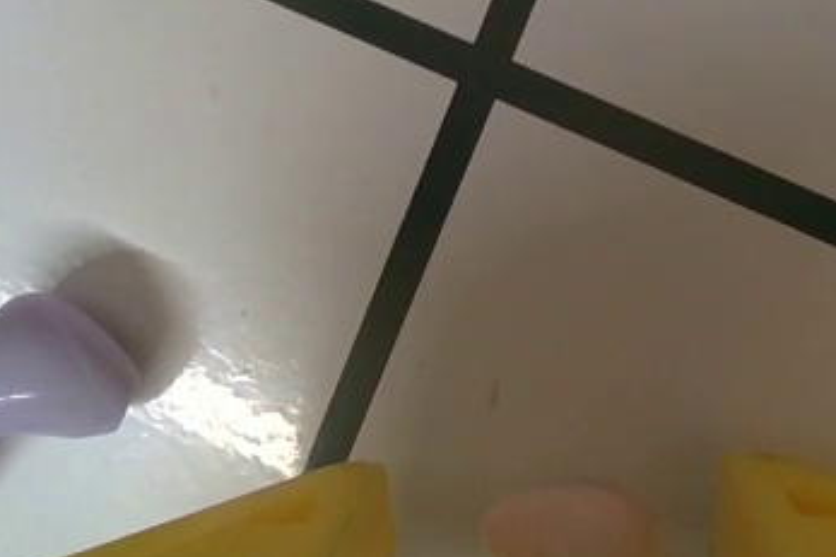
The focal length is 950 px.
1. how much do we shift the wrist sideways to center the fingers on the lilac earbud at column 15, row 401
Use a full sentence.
To line the gripper up with the lilac earbud at column 15, row 401, it needs to move 2.0 in left.
